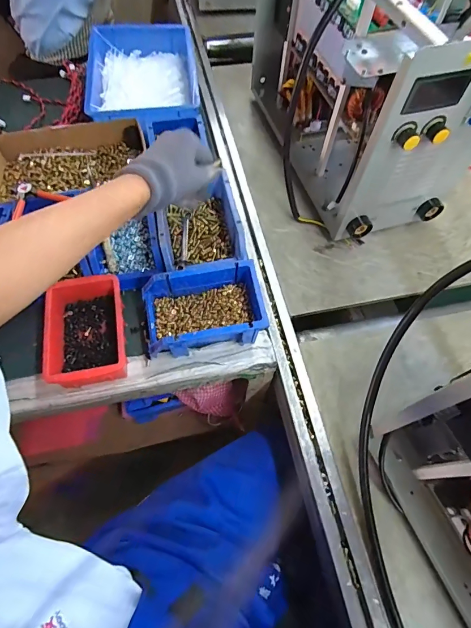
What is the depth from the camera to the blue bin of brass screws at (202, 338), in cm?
50.0
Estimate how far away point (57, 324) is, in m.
0.462
